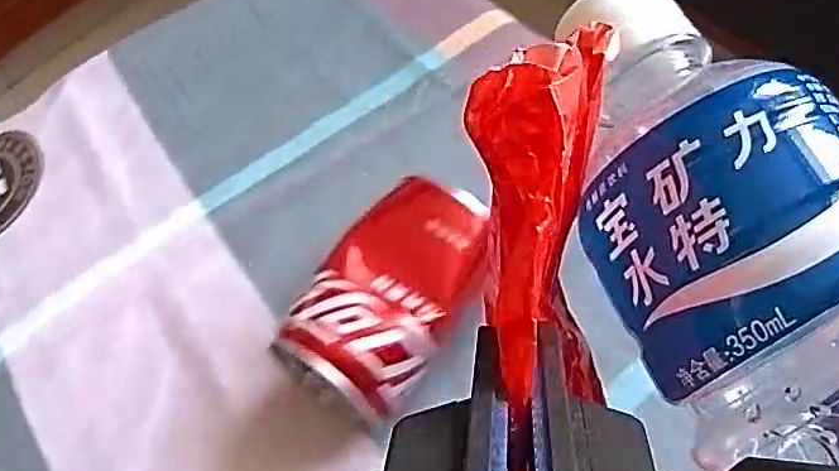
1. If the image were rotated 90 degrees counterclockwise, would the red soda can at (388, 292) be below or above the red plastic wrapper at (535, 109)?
Below.
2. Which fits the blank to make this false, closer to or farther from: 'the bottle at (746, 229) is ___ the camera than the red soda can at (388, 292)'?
Farther from.
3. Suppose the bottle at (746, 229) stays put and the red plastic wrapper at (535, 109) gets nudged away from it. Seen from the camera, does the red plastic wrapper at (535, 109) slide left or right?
Left.
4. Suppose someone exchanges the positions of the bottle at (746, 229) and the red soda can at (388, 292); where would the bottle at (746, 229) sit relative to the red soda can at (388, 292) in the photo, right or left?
Left.
